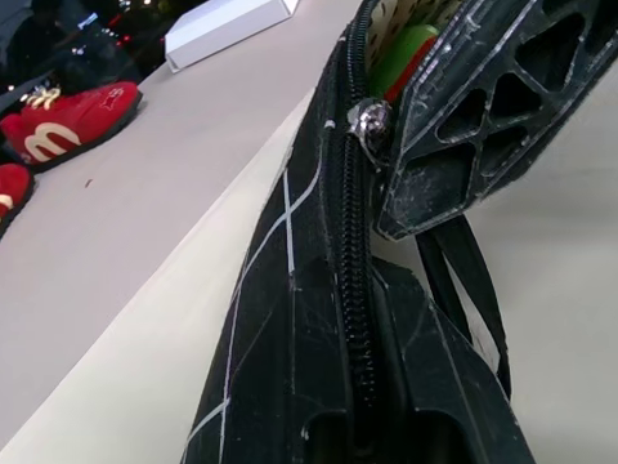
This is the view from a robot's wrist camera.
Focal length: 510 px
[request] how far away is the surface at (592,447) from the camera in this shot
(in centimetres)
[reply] 11.7
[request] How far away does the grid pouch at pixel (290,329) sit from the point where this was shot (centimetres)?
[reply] 6.6
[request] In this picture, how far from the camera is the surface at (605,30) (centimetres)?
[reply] 8.9
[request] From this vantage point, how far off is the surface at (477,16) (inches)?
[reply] 3.4
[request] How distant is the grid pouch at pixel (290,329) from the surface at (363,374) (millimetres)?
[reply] 12
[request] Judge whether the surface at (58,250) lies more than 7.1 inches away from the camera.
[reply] yes
